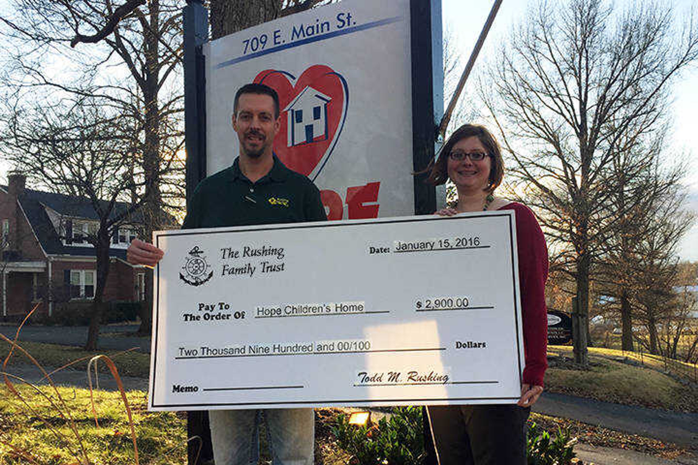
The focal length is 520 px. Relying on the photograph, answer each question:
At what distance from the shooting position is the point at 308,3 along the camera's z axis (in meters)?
5.12

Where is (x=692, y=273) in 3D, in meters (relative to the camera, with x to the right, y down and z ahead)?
(16.90, 2.04, 25.52)

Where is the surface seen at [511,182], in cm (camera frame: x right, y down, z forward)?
(543, -169, 1736)

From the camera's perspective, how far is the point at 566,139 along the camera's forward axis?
18500 millimetres

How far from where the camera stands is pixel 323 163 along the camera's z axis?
10.7ft

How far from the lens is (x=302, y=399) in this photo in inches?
90.0

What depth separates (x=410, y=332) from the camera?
2258mm

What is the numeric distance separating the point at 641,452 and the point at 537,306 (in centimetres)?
590

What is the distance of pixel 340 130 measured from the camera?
317cm

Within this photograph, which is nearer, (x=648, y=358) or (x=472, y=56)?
(x=472, y=56)

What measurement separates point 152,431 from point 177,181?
7864 millimetres

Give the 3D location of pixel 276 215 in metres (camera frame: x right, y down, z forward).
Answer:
(-0.35, -0.08, 2.50)

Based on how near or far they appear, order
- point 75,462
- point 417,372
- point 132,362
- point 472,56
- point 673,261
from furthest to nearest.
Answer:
point 673,261 → point 132,362 → point 75,462 → point 472,56 → point 417,372

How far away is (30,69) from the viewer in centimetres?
1327

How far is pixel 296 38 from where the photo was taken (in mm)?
3328

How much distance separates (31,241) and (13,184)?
12.7ft

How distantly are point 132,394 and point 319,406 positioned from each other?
555 centimetres

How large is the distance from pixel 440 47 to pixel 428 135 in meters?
0.53

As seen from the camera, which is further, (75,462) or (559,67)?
(559,67)

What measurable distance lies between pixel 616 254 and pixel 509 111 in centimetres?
618

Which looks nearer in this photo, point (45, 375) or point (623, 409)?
point (45, 375)

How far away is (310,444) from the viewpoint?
2455mm

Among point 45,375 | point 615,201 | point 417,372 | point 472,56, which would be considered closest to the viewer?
point 45,375
